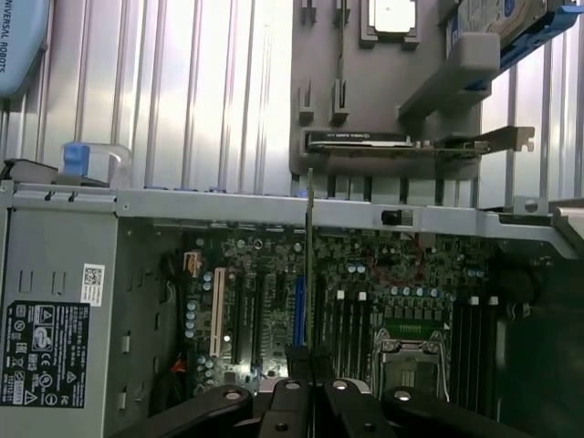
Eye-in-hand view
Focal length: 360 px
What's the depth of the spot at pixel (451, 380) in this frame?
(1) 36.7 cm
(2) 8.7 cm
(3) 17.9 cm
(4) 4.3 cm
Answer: 1
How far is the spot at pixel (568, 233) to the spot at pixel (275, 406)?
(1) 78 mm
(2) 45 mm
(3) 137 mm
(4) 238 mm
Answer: 4
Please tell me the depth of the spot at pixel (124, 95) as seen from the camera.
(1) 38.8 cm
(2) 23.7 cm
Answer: 1
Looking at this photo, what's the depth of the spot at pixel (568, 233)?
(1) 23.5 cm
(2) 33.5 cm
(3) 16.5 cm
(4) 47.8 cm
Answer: 1
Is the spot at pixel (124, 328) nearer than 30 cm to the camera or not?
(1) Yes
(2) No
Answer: 1
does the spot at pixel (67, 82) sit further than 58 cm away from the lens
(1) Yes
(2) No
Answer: 2
